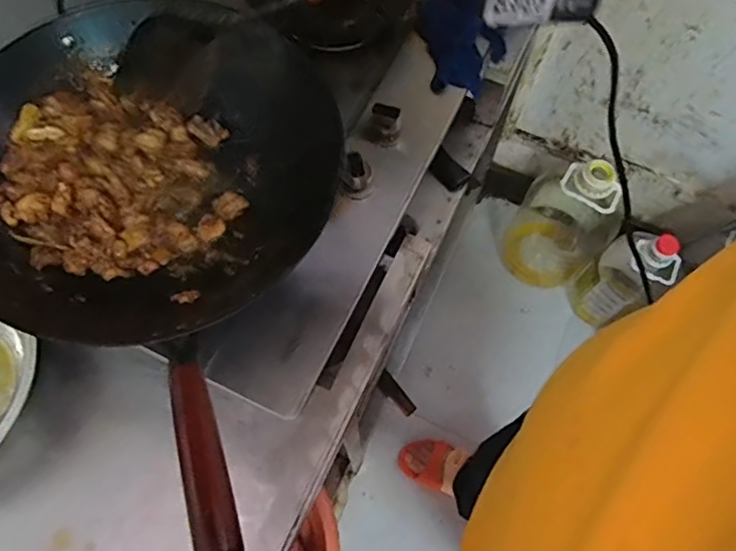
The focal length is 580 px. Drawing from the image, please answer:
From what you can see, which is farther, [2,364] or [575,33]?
[575,33]

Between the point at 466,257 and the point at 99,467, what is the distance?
104.9cm

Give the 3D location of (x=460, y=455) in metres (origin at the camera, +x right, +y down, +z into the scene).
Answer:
(0.202, 0.392, 1.273)

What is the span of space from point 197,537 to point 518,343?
1183 mm

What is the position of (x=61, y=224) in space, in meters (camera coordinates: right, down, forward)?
(-0.331, -0.055, 0.631)

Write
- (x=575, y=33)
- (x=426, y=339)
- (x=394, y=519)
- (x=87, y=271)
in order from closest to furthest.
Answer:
(x=87, y=271) → (x=575, y=33) → (x=394, y=519) → (x=426, y=339)

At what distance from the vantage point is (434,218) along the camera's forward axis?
35.51 inches

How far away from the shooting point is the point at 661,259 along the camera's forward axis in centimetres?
120.9

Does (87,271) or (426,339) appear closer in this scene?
(87,271)

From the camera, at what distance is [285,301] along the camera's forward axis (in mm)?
763

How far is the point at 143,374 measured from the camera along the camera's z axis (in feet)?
2.247

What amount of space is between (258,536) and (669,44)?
105.1 cm

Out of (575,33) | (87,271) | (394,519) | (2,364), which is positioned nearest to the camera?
(87,271)

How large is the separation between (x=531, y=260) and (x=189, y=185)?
3.436 feet

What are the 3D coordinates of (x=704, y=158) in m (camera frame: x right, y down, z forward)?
(0.702, -0.244, 1.220)

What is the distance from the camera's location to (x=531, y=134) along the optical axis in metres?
1.383

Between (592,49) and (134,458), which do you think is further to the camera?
(592,49)

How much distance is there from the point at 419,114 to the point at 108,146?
1.410ft

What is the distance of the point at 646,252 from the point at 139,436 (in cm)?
102.6

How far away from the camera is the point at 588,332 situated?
58.40 inches

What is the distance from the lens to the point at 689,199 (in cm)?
134.4

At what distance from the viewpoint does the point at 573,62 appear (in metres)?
1.158

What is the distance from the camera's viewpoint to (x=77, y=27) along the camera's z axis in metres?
0.673
